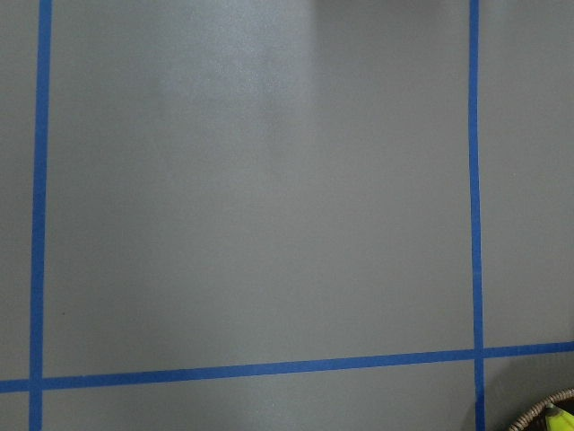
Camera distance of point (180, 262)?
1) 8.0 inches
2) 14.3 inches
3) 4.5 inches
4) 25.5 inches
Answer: 2
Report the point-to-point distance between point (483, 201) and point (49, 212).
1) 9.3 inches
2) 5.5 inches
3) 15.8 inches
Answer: 3
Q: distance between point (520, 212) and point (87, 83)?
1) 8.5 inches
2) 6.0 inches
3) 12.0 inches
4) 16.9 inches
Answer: 4
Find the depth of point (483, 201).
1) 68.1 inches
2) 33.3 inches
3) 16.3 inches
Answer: 3
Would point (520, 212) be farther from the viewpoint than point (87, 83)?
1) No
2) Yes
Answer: 2
